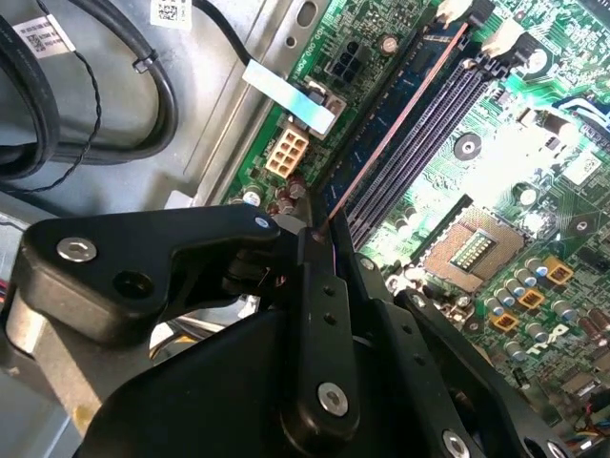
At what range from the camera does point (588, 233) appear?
18.3cm

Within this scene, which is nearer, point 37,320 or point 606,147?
point 37,320

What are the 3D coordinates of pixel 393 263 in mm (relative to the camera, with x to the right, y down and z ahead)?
(45, 18, 189)

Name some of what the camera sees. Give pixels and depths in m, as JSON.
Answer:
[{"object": "ram", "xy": [400, 118], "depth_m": 0.127}]

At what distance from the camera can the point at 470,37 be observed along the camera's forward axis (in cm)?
13.2

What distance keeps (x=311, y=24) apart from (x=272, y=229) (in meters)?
0.087

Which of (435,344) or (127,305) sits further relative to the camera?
(435,344)

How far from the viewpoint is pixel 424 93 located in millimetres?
146

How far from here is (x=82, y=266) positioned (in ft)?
0.217

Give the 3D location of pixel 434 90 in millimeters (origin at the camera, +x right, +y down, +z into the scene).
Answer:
(50, -53, 145)

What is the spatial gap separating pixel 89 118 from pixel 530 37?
17.6 centimetres

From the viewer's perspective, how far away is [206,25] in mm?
149

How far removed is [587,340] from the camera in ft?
0.715

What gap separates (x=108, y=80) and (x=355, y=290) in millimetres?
136

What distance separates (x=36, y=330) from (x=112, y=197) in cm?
12.9

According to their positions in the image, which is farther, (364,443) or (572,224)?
(572,224)

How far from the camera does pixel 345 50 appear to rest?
0.132 meters

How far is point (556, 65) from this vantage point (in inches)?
5.76
